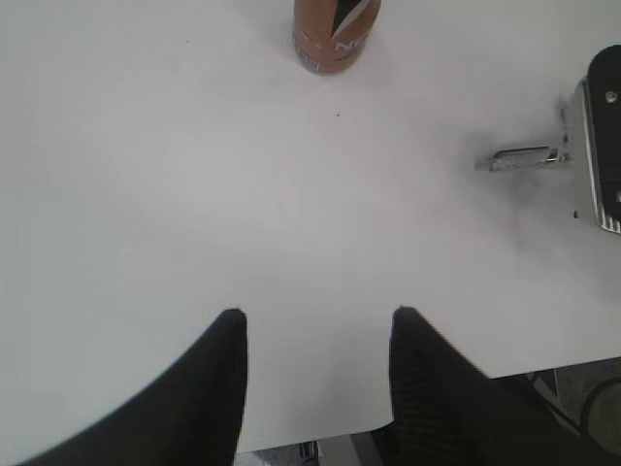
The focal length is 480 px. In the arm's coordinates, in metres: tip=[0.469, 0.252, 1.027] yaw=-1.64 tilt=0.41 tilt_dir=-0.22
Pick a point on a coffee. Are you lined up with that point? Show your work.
Coffee: at (335, 40)
Spot straight below the gripper: (294, 267)
Error right in the image ≈ 0.024 m
Error up in the image ≈ 0.154 m
Image right, in the arm's axes = (cos(yaw), sin(yaw)) = (cos(-1.64), sin(-1.64)) = (-0.069, -0.998)
Image up, in the arm's axes = (-sin(yaw), cos(yaw)) = (0.998, -0.069)
Move = error right · image right + error up · image up = 0.024 · (-0.069, -0.998) + 0.154 · (0.998, -0.069) = (0.152, -0.035) m
Target = tip + move = (0.469, 0.252) + (0.152, -0.035) = (0.621, 0.217) m
Distance to move = √(0.152² + (-0.035)²) = 0.156 m
Lined up (within 0.02 m)? 0.156 ≥ 0.02, so no
